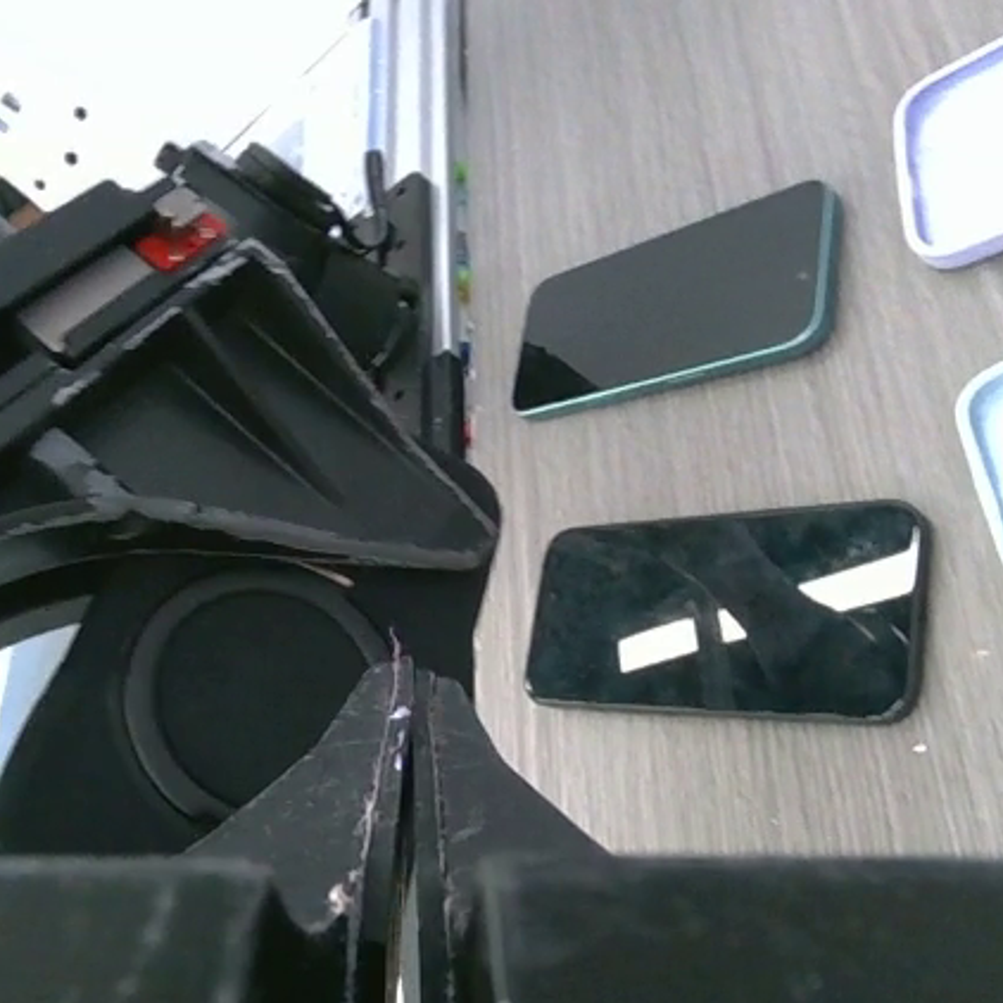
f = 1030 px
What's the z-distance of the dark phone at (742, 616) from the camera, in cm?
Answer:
34 centimeters
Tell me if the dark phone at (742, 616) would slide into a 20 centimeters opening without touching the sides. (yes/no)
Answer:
Yes
